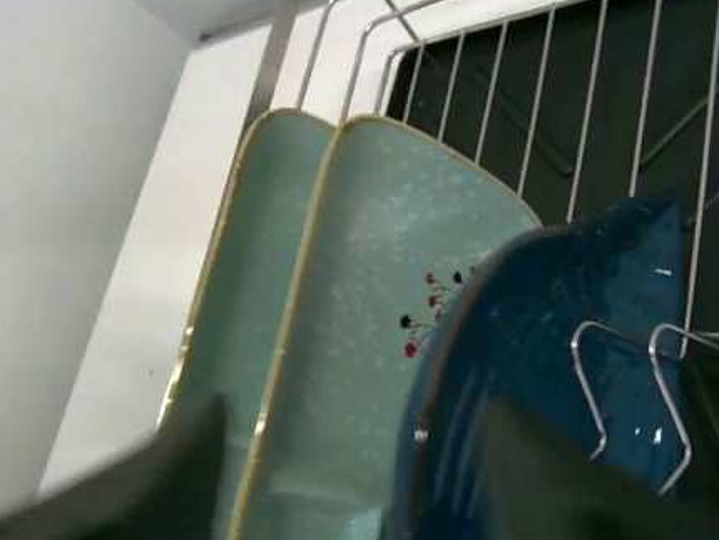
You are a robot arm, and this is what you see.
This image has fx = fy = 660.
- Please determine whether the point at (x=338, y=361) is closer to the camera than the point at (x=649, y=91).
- yes
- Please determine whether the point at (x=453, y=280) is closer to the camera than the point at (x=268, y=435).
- no
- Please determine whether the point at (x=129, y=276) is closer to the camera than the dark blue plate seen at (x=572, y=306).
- no
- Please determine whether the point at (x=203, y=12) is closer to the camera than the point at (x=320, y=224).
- no
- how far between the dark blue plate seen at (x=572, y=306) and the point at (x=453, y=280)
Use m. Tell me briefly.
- Roughly 0.062 meters in a straight line.
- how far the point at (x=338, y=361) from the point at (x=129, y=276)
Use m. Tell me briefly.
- Looks like 0.508 meters.
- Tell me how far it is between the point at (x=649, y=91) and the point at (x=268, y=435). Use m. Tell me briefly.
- approx 0.278 meters
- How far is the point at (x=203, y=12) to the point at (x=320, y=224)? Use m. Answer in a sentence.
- The distance is about 0.680 meters.
